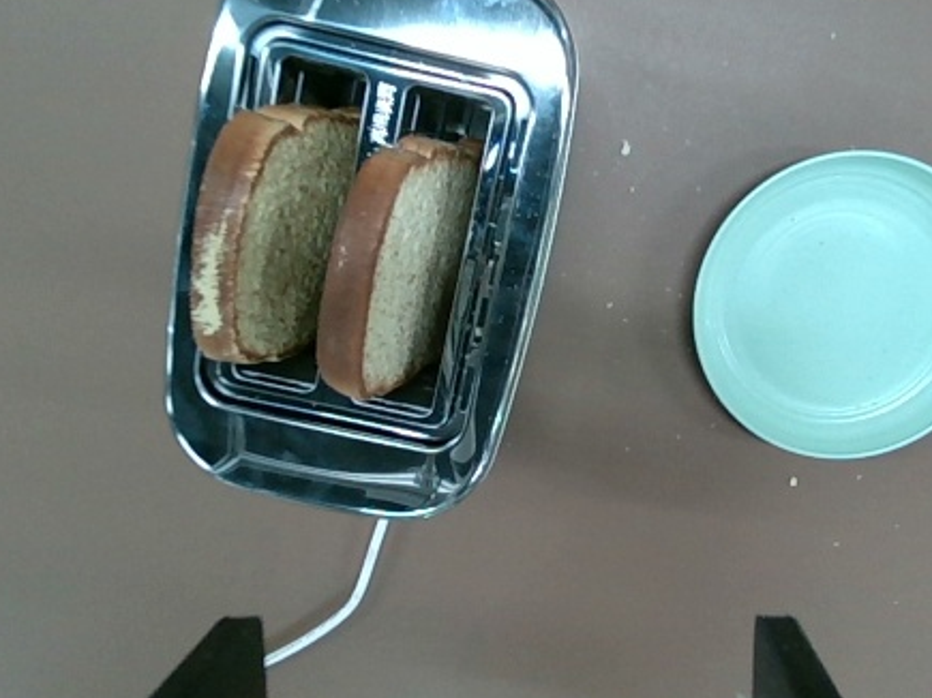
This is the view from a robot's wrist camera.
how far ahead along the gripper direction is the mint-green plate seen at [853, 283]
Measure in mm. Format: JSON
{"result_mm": 377}
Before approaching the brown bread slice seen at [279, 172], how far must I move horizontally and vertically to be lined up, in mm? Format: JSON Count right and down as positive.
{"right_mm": -99, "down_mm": -105}
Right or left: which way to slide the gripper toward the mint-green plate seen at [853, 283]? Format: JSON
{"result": "right"}
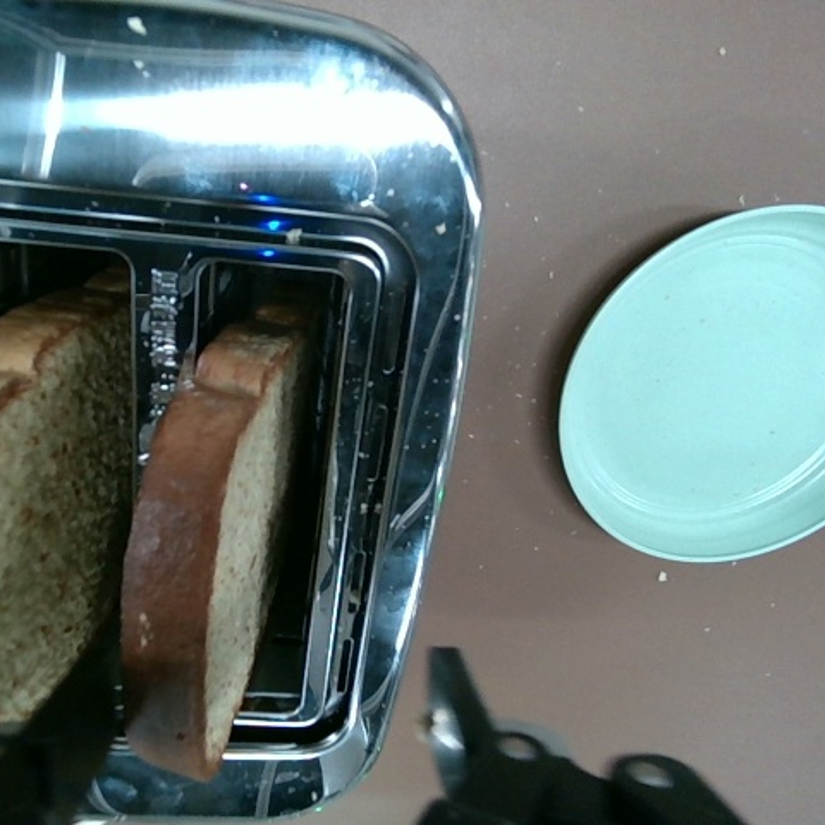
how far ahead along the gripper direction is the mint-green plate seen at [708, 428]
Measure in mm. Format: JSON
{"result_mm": 212}
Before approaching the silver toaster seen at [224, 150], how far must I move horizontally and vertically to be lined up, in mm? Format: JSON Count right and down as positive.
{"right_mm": -10, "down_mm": -122}
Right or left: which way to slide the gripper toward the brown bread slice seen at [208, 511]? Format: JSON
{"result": "left"}
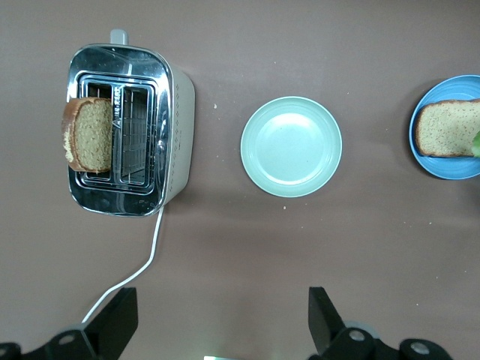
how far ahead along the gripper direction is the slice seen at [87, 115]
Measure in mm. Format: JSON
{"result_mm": 238}
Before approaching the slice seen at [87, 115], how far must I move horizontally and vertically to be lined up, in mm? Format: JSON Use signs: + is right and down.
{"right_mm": -200, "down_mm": -133}
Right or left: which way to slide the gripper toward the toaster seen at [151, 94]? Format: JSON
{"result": "left"}
